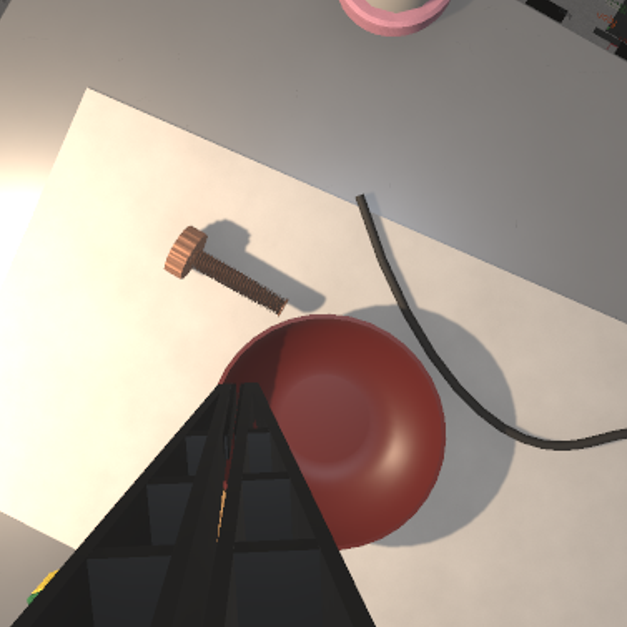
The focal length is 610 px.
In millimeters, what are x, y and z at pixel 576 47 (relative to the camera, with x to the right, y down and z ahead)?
(192, -195, 445)

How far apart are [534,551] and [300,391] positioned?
20.7 cm

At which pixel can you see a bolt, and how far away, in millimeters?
[195,258], 437 millimeters

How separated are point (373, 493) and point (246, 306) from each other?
0.164 meters

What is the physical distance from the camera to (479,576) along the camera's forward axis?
1.573ft

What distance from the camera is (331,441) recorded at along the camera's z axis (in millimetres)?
468

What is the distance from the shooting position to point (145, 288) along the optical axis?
1.522 ft

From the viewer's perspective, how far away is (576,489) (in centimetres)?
47.3

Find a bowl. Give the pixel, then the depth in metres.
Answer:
[350, 419], 0.467 metres

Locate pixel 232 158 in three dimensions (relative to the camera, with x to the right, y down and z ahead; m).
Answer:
(-0.062, -0.119, 0.454)

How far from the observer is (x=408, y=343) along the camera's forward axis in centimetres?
46.5

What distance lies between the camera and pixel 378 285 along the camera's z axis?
461 mm

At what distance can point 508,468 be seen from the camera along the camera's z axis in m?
0.472

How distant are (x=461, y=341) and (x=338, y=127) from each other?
185 millimetres

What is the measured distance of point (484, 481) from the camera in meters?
0.473
